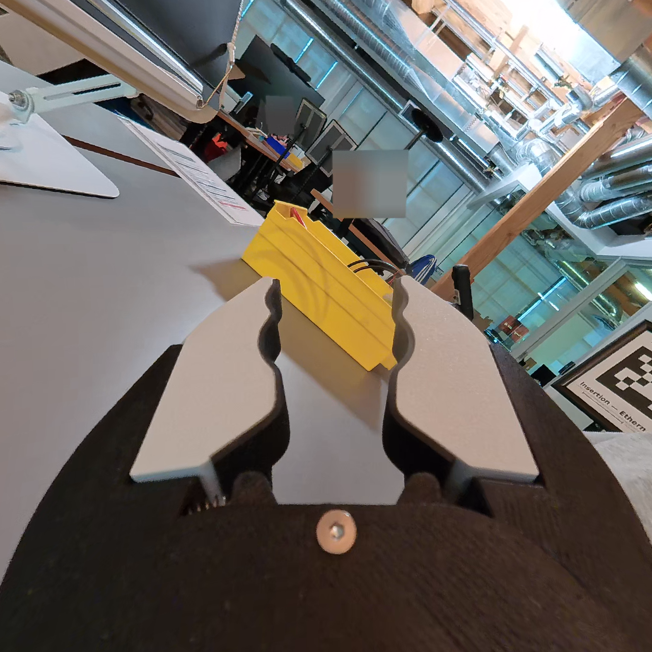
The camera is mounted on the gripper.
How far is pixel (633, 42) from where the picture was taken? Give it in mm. 1840 mm
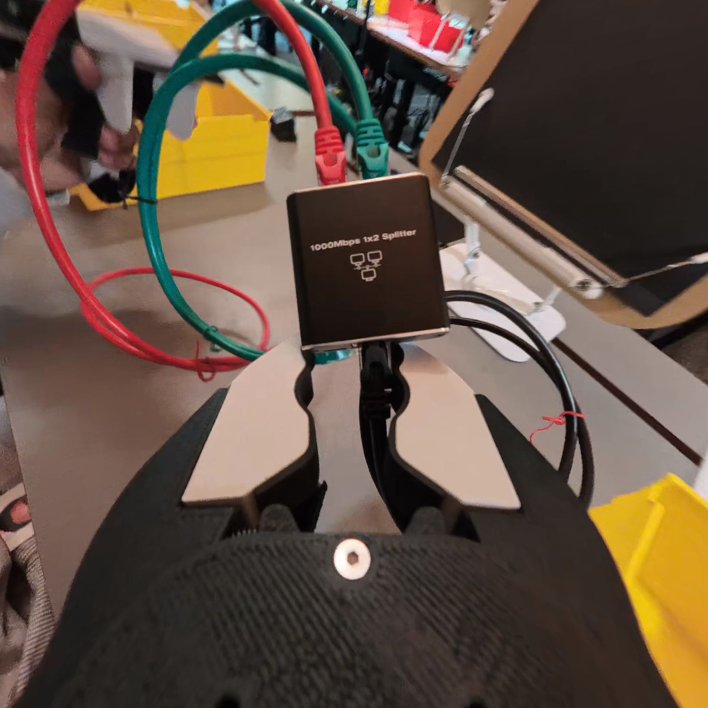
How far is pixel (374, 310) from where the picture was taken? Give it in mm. 101 mm
